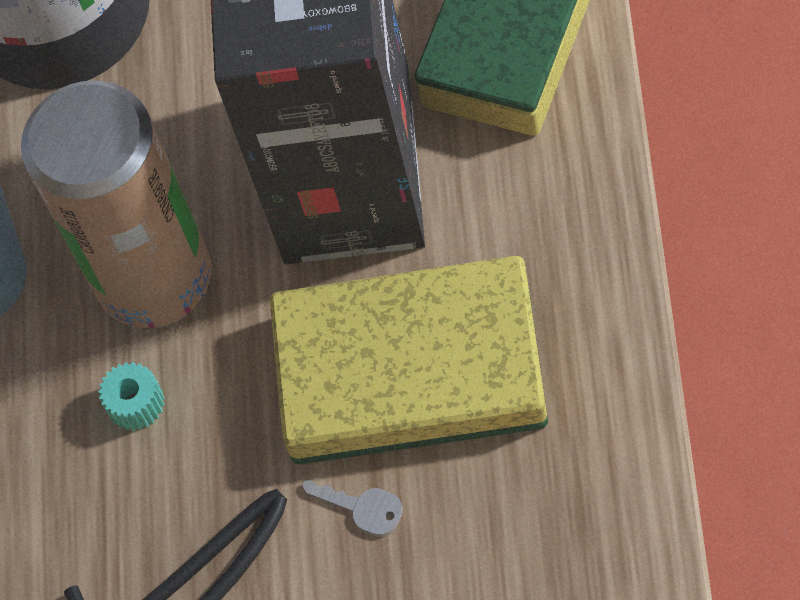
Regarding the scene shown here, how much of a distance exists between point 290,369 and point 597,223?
0.496ft

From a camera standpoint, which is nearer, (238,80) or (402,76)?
(238,80)

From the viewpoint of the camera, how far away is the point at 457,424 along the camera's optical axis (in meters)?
1.064

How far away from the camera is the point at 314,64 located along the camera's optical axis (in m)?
0.975

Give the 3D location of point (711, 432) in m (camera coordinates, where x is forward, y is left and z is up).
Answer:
(1.837, -0.224, -0.095)

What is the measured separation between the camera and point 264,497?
1075mm

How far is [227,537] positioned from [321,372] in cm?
7.9

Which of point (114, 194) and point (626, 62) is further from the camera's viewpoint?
point (626, 62)

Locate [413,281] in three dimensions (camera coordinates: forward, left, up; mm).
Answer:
(1088, -6, 8)

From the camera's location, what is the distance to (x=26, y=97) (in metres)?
1.179

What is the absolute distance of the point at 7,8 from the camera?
3.657ft

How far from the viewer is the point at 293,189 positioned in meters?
1.063

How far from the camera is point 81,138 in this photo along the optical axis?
1010 mm

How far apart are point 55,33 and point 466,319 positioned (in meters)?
0.229

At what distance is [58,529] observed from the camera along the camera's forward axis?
3.566 ft

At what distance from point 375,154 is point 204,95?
0.153 metres

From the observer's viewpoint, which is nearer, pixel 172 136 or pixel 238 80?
pixel 238 80
